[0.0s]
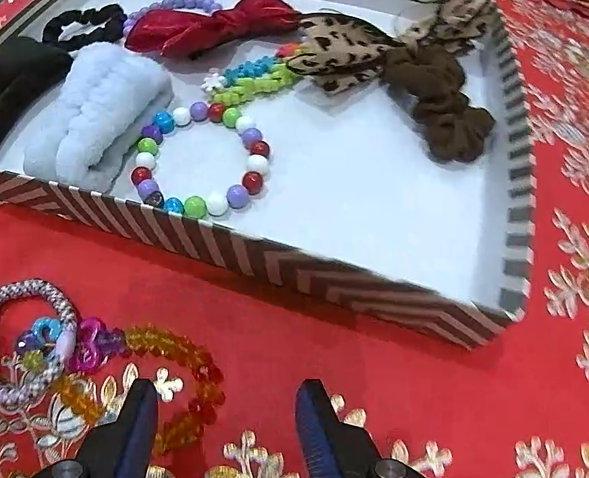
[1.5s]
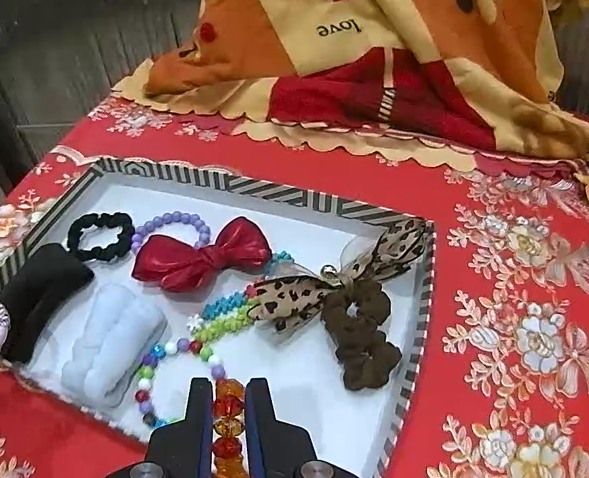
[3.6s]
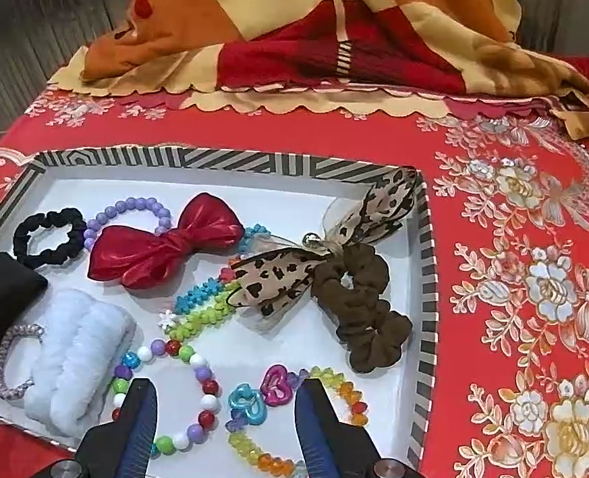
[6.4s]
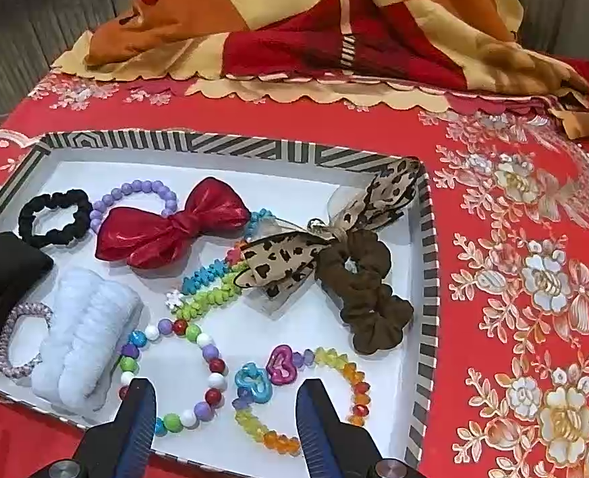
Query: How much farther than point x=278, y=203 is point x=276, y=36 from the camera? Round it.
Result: 13 centimetres.
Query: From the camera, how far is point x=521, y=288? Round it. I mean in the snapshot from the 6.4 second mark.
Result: 27 centimetres.
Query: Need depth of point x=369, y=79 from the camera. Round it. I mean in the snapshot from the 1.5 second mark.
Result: 51 centimetres.
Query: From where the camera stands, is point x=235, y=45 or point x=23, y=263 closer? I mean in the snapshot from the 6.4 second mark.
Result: Point x=23, y=263.
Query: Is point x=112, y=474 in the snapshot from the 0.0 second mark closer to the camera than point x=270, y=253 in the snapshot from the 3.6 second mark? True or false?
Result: True.
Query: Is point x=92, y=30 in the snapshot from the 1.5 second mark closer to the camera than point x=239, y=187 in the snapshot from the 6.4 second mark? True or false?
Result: False.
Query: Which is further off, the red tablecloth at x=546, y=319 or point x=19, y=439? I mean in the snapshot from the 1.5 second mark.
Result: The red tablecloth at x=546, y=319.
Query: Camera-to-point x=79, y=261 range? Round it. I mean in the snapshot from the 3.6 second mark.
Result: 28 centimetres.
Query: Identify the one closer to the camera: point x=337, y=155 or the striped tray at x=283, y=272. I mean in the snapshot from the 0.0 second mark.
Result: The striped tray at x=283, y=272.
